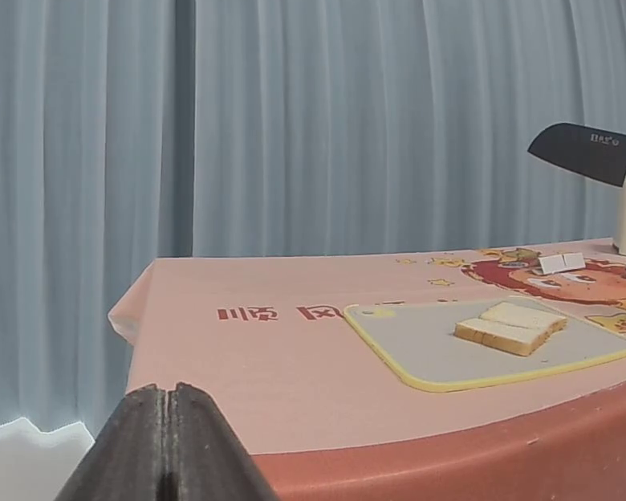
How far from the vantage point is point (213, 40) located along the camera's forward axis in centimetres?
113.4

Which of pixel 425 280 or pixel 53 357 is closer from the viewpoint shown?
pixel 425 280

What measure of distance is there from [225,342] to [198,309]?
9.7 cm

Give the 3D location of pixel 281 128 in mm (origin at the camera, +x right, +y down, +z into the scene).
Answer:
(-86, -374, 1277)

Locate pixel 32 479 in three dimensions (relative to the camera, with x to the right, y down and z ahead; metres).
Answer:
(-0.758, 0.733, 0.997)

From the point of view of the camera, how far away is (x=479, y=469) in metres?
0.235

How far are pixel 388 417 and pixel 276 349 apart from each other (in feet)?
0.437

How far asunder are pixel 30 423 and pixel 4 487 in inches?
12.88

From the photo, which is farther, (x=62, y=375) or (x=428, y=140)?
(x=428, y=140)

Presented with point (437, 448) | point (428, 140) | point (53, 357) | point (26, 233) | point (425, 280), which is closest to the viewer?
point (437, 448)

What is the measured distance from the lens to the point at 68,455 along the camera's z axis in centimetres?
114.6

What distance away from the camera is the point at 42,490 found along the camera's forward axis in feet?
3.166

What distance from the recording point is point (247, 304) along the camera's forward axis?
1.666 feet

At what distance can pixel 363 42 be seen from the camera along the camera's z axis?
52.27 inches

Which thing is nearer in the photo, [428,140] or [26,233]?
[26,233]

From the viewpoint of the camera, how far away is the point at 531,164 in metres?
1.600

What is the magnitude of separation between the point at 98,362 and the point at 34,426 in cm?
39.6

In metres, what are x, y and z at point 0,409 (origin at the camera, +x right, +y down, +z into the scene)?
(-1.025, 0.617, 1.162)

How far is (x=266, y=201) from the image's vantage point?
1272 mm

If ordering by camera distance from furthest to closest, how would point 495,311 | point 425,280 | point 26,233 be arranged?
1. point 26,233
2. point 425,280
3. point 495,311

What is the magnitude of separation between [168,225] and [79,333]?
1.518 feet

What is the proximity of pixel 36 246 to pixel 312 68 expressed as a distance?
1.041m

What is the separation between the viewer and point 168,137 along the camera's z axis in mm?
1133
